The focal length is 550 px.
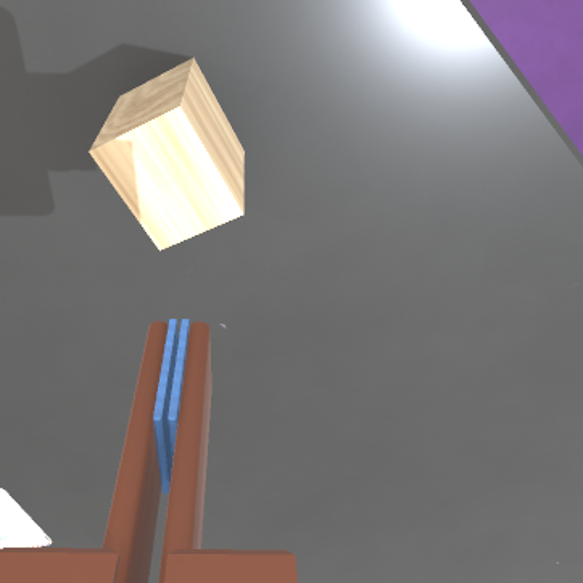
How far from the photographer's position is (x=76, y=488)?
0.261 metres

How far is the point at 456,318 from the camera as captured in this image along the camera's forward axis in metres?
0.206

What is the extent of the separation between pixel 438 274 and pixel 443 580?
22.6 cm

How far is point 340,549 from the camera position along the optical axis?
0.308 meters

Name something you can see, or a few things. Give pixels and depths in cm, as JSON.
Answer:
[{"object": "block", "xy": [173, 157], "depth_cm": 12.0}]

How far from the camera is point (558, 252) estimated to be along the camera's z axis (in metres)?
0.190

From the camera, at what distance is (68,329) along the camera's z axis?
19.8cm

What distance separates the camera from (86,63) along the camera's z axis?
13.9cm

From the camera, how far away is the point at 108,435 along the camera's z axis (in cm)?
23.8

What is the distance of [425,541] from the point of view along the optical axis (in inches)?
12.07

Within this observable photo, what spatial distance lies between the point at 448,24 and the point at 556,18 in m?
0.732

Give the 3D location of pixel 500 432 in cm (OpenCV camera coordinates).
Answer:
(8.9, 6.0, 25.0)

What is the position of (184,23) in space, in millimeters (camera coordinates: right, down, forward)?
(-28, -69, 135)
